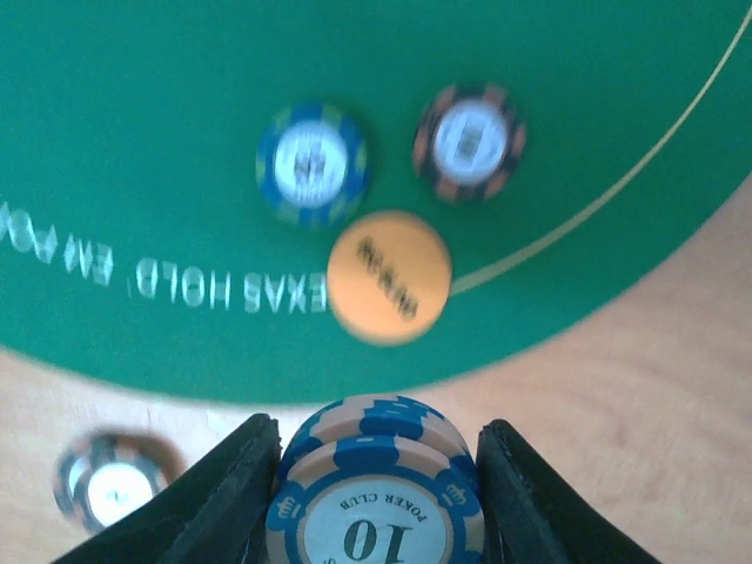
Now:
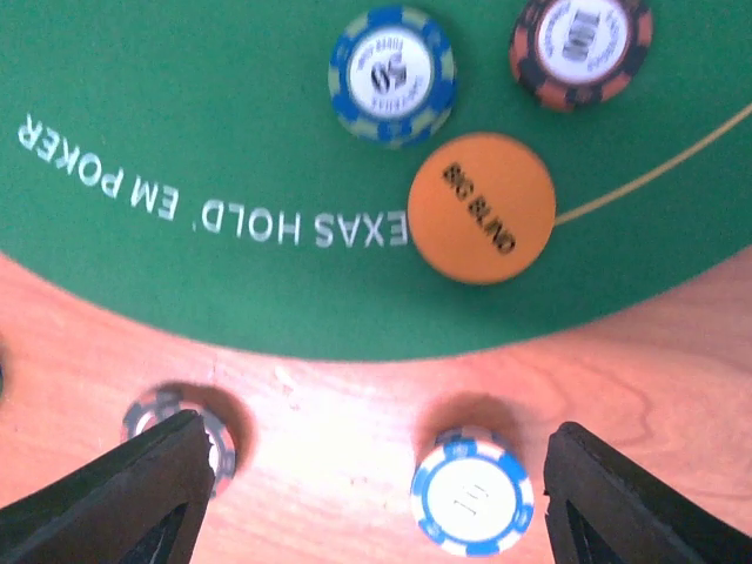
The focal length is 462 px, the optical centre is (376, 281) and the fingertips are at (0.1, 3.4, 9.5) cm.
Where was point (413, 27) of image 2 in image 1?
[330, 124]
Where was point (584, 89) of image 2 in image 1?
[470, 189]
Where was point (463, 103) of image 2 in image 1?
[374, 190]
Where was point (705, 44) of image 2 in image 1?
[566, 151]
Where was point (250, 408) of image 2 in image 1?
[184, 452]
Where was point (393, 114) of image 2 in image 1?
[312, 204]
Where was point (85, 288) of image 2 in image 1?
[13, 342]
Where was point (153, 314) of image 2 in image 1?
[85, 366]
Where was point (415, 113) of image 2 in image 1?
[331, 202]
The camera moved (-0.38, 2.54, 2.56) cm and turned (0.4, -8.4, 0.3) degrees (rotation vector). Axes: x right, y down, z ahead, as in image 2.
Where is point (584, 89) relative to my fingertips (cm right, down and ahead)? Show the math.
Same point in image 1: (470, 189)
Lens distortion: small
Corrected for the turn = (470, 189) rotated by (-0.4, 8.4, -0.3) degrees = (543, 188)
Parallax in y = 188 - 89 = 99 px
Pixels from centre = 188 - 281 = -93 px
Depth = (focal length * move down - pixels from centre * move ahead) / parallax = (462 * 2.54 - (-93) * 2.56) / 99 = (1173.48 - (-238.08)) / 99 = 1411.56 / 99 = 14.3 cm
Right of the camera = (x - centre x) * depth / focal length = (584 - 376) * 14.3 / 462 = 6.4 cm
Down from the camera = (y - centre y) * depth / focal length = (89 - 281) * 14.3 / 462 = -5.9 cm
Offset = (right, down, depth) - fingertips = (6.4, -5.9, 14.3) - (0.1, 3.4, 9.5) = (6.3, -9.3, 4.8) cm
Between the fingers? no
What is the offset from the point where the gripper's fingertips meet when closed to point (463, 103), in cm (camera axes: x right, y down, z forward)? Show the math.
Same point in image 1: (374, 190)
Lens distortion: small
Corrected for the turn = (374, 190) rotated by (-0.4, 8.4, -0.3) degrees = (442, 192)
Parallax in y = 192 - 103 = 89 px
Pixels from centre = 192 - 281 = -89 px
Depth = (focal length * move down - pixels from centre * move ahead) / parallax = (462 * 2.54 - (-89) * 2.56) / 89 = (1173.48 - (-227.84)) / 89 = 1401.32 / 89 = 15.7 cm
Right of the camera = (x - centre x) * depth / focal length = (463 - 376) * 15.7 / 462 = 3.0 cm
Down from the camera = (y - centre y) * depth / focal length = (103 - 281) * 15.7 / 462 = -6.0 cm
Offset = (right, down, depth) - fingertips = (3.0, -6.0, 15.7) - (0.1, 3.4, 9.5) = (2.9, -9.4, 6.2) cm
Between the fingers? no
